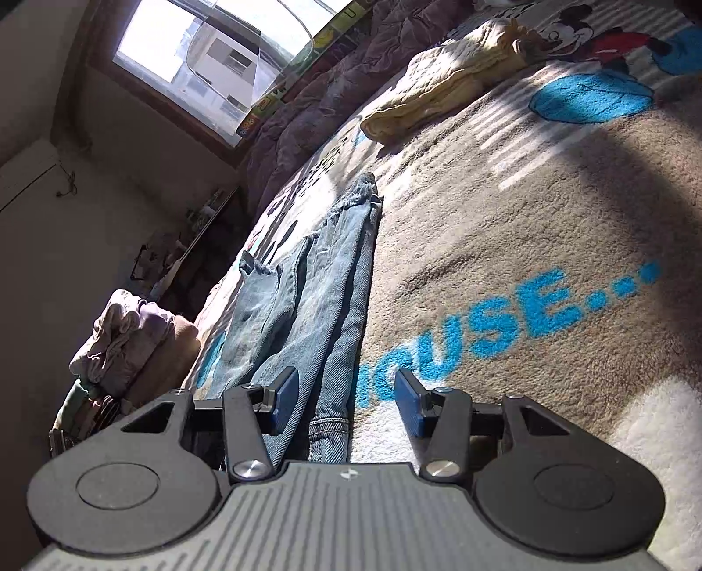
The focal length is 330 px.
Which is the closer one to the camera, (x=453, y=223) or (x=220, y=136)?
(x=453, y=223)

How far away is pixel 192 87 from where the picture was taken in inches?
61.87

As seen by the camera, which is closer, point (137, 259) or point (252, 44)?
point (252, 44)

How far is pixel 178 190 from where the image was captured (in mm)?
2051

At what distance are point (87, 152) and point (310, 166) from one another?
2.168 metres

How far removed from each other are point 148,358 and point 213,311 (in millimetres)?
245

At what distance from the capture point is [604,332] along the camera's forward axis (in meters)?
0.087

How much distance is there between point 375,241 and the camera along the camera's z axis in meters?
0.278

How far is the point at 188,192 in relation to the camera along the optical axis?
6.742ft

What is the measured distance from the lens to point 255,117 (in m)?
1.611

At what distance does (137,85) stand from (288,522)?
2438 millimetres

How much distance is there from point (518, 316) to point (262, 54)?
1.898 m

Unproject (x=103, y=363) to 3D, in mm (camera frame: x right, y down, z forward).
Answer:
(-526, 144, 557)

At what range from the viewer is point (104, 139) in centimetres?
175.1

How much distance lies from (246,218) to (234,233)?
0.137 meters

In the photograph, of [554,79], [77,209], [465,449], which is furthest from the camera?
[77,209]

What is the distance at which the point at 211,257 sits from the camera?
2179 millimetres

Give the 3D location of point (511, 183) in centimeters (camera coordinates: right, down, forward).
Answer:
(9.9, -6.8, 17.1)

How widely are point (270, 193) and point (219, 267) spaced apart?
0.866 meters

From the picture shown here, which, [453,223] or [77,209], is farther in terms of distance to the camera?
[77,209]

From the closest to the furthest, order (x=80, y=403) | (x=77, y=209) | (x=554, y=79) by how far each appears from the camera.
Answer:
(x=554, y=79)
(x=80, y=403)
(x=77, y=209)

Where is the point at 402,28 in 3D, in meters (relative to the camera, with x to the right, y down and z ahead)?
(0.231, -1.094, 0.989)

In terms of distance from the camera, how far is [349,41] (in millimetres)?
1253
